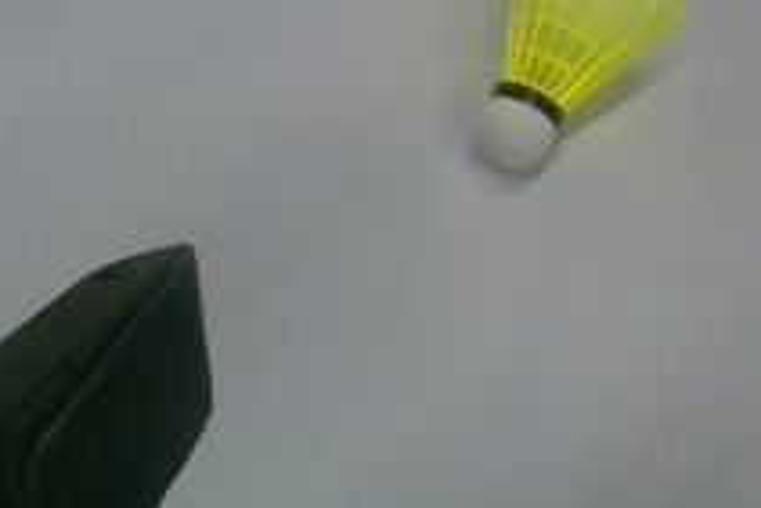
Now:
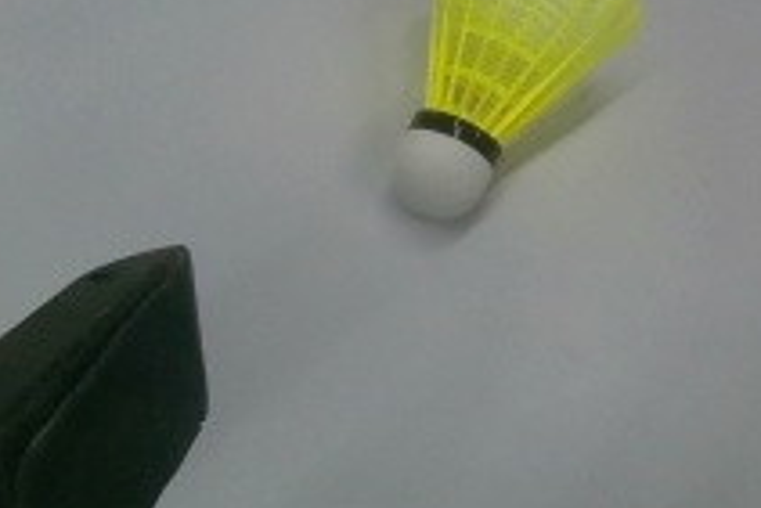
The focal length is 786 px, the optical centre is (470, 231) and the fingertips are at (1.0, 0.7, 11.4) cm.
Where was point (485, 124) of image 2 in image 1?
[552, 94]
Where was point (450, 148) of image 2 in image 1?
[524, 113]
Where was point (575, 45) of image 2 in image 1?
[626, 34]
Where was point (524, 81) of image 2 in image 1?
[585, 61]
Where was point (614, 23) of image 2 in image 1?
[658, 18]
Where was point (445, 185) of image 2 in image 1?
[519, 142]
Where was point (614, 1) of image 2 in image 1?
[660, 0]
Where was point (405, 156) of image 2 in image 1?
[486, 118]
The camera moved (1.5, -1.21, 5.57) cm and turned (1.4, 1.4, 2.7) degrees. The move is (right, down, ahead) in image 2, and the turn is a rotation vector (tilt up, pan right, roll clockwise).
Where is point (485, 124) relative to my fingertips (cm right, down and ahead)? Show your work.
Match in image 1: (552, 94)
Lens distortion: small
Corrected for the turn = (552, 94) rotated by (-1.4, -1.4, -2.7) degrees = (526, 111)
Disparity in x = 526 - 485 = 41 px
Pixels from centre = 526 - 470 = 56 px
Depth = (focal length * move right - pixels from centre * move ahead) / disparity = (786 * 1.5 - 56 * 5.57) / 41 = (1179 - 311.92) / 41 = 867.08 / 41 = 21.1 cm
Right of the camera = (x - centre x) * depth / focal length = (485 - 470) * 21.1 / 786 = 0.4 cm
Down from the camera = (y - centre y) * depth / focal length = (124 - 231) * 21.1 / 786 = -2.9 cm
From the fingertips = (right, down, depth) - fingertips = (0.4, -2.9, 21.1) - (1.0, 0.7, 11.4) = (-0.6, -3.6, 9.7) cm
Between the fingers? no
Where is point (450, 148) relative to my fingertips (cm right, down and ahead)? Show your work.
Match in image 1: (524, 113)
Lens distortion: small
Corrected for the turn = (524, 113) rotated by (-1.4, -1.4, -2.7) degrees = (499, 131)
Disparity in x = 499 - 450 = 49 px
Pixels from centre = 499 - 470 = 29 px
Depth = (focal length * move right - pixels from centre * move ahead) / disparity = (786 * 1.5 - 29 * 5.57) / 49 = (1179 - 161.53) / 49 = 1017.47 / 49 = 20.8 cm
Right of the camera = (x - centre x) * depth / focal length = (450 - 470) * 20.8 / 786 = -0.5 cm
Down from the camera = (y - centre y) * depth / focal length = (148 - 231) * 20.8 / 786 = -2.2 cm
From the fingertips = (right, down, depth) - fingertips = (-0.5, -2.2, 20.8) - (1.0, 0.7, 11.4) = (-1.5, -2.9, 9.4) cm
Between the fingers? no
